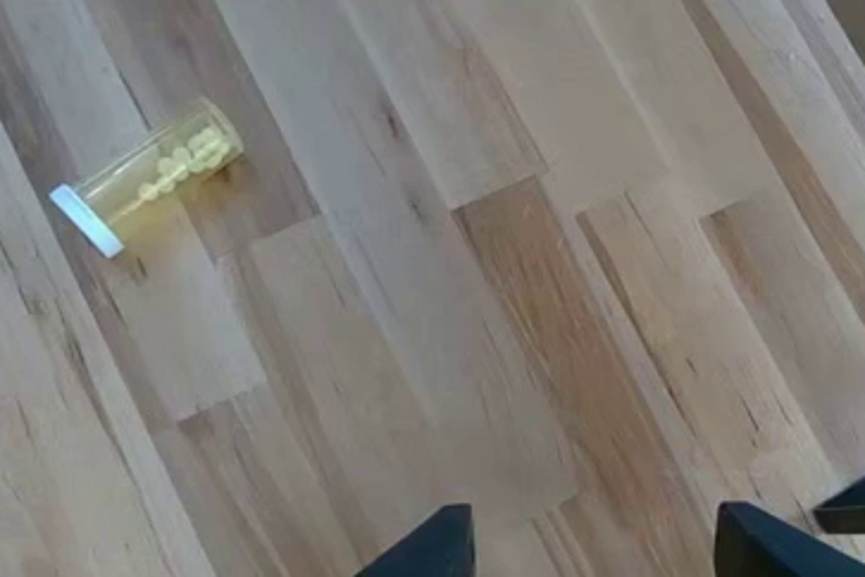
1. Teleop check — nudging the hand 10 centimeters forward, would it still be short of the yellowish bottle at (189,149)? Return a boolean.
True
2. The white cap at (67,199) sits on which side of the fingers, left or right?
left
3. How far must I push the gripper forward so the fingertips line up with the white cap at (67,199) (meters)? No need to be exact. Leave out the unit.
0.16
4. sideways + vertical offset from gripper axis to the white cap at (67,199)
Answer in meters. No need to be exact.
left: 0.16; up: 0.03
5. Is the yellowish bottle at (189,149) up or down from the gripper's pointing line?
up
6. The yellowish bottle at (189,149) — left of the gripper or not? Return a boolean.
True
